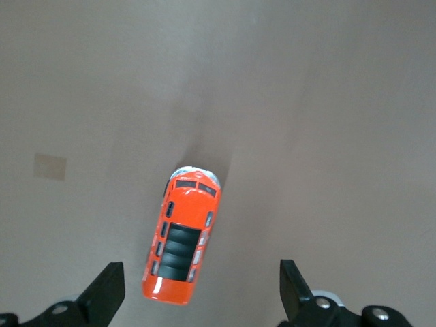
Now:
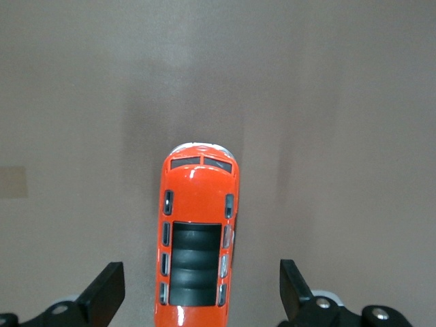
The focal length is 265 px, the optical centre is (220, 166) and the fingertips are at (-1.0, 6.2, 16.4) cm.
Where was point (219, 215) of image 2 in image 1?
[201, 224]
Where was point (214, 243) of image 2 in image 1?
[194, 241]
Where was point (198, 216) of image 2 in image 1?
[187, 222]
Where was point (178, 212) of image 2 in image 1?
[175, 217]
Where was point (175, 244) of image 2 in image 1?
[168, 237]
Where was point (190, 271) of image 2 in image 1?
[174, 256]
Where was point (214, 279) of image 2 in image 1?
[189, 265]
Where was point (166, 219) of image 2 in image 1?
[166, 219]
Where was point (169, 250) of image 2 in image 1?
[164, 240]
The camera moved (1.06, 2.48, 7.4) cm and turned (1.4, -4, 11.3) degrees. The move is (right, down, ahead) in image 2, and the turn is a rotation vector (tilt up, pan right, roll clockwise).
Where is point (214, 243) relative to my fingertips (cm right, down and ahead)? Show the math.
Same point in image 1: (194, 241)
Lens distortion: small
With the camera's turn undone = (194, 241) rotated by (-1.4, 4, -11.3) degrees = (228, 250)
Parallax in x = 228 - 214 = 14 px
Pixels from centre = 228 - 220 = 8 px
Depth = (focal length * move right - pixels from centre * move ahead) / parallax = (265 * 1.06 - 8 * 7.4) / 14 = (280.9 - 59.2) / 14 = 221.7 / 14 = 15.8 cm
Right of the camera = (x - centre x) * depth / focal length = (214 - 220) * 15.8 / 265 = -0.4 cm
Down from the camera = (y - centre y) * depth / focal length = (243 - 166) * 15.8 / 265 = 4.6 cm
Offset = (right, down, depth) - fingertips = (-0.4, 4.6, 15.8) - (-1.0, 6.2, 16.4) = (0.6, -1.6, -0.6) cm
Would the fingertips close on that exact spot? maybe
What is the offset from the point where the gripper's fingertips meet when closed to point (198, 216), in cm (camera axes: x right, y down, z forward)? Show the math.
Same point in image 1: (187, 222)
Lens distortion: small
With the camera's turn undone = (187, 222) rotated by (-1.4, 4, -11.3) degrees = (218, 232)
Parallax in x = 218 - 198 = 20 px
Pixels from centre = 218 - 220 = -2 px
Depth = (focal length * move right - pixels from centre * move ahead) / parallax = (265 * 1.06 - (-2) * 7.4) / 20 = (280.9 - (-14.8)) / 20 = 295.7 / 20 = 14.8 cm
Right of the camera = (x - centre x) * depth / focal length = (198 - 220) * 14.8 / 265 = -1.2 cm
Down from the camera = (y - centre y) * depth / focal length = (216 - 166) * 14.8 / 265 = 2.8 cm
Offset = (right, down, depth) - fingertips = (-1.2, 2.8, 14.8) - (-1.0, 6.2, 16.4) = (-0.2, -3.4, -1.6) cm
Would the fingertips close on that exact spot? no
